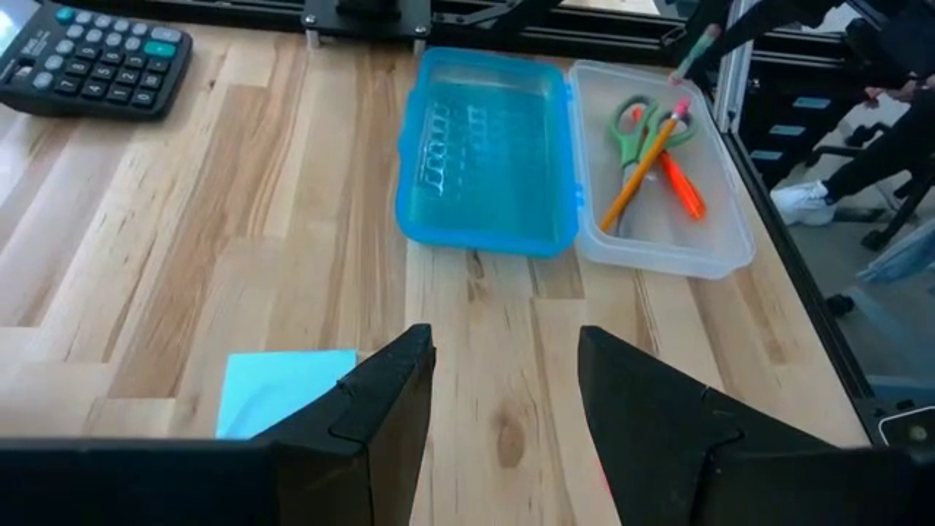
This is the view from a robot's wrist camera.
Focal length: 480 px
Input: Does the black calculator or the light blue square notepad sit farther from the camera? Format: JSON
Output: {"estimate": "black calculator"}
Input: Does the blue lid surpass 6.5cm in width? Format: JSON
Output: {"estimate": true}
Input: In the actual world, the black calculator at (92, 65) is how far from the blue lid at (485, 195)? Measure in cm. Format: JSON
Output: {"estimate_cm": 35.0}
